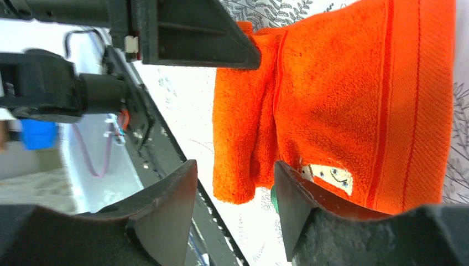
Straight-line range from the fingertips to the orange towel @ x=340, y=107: 7 centimeters.
